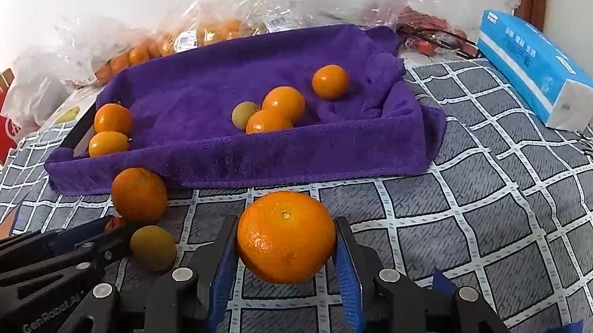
**Question:** Cutting the print down the middle and keeping only the right piece, would you still have most of the yellow-green fruit at pixel (152,245)?
[A] no [B] yes
**Answer:** A

**Question:** From the camera's view, does putting your hand on the left side of the yellow-green fruit at pixel (152,245) and pushing move the yellow-green fruit at pixel (152,245) toward the large orange at pixel (286,231)?
[A] no [B] yes
**Answer:** B

